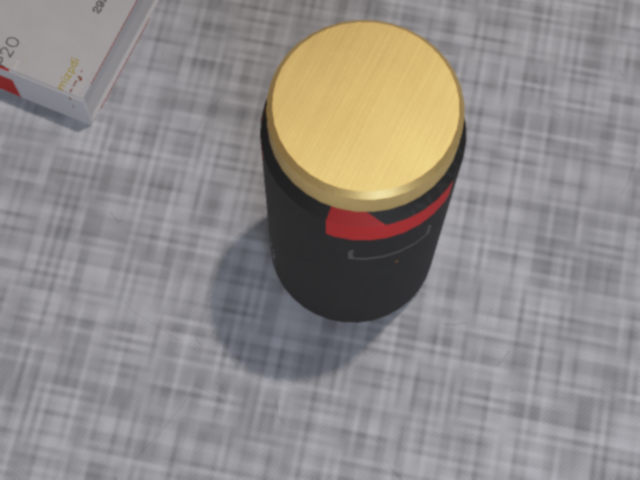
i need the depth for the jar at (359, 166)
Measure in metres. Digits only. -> 0.392
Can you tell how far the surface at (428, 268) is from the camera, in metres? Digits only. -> 0.508
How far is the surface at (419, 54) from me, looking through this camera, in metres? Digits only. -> 0.405
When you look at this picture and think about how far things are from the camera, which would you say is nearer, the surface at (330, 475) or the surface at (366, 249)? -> surface at (366, 249)
